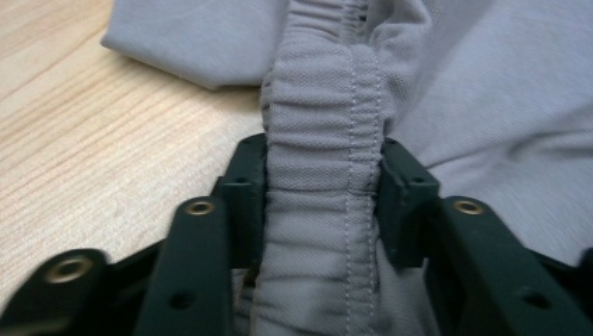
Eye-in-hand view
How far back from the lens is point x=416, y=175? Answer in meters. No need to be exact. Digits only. 0.08
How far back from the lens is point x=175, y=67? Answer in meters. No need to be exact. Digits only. 0.11
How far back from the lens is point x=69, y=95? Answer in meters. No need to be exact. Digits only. 0.12
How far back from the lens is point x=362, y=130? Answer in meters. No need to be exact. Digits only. 0.09
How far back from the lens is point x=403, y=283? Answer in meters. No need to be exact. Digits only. 0.09
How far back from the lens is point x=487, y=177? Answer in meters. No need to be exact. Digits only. 0.10
